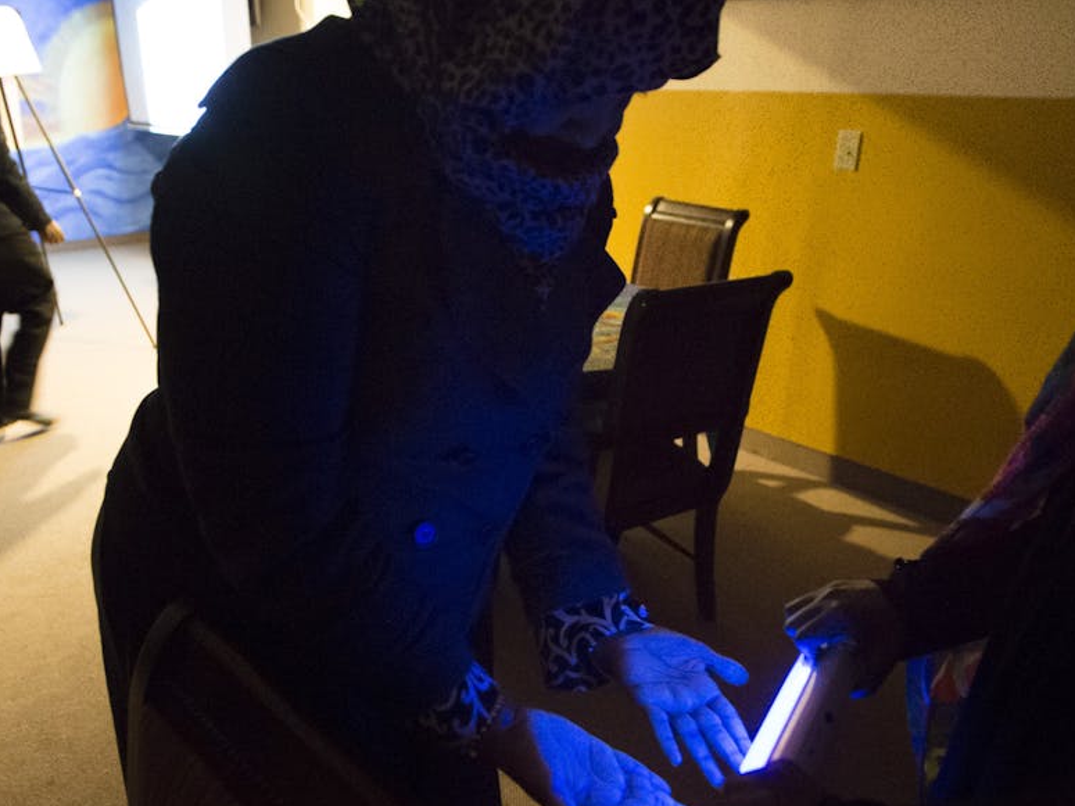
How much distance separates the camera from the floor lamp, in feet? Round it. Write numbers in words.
thirteen feet

